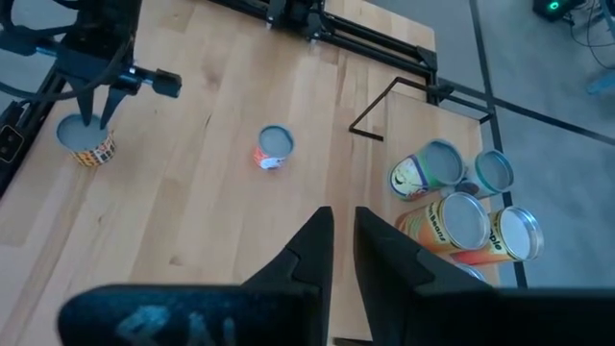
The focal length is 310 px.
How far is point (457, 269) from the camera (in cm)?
6.3
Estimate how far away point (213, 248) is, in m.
0.493
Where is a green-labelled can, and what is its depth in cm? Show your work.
Location: (430, 171)
Endpoints: (389, 182), (460, 156)
Apparent span = √((460 - 389)² + (182 - 156)²) = 76 px
True span ≈ 10.2 cm
Distance from the camera = focal length × true span / apparent span = 310 × 10.2 / 76 = 41.6 cm
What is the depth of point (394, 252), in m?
0.071
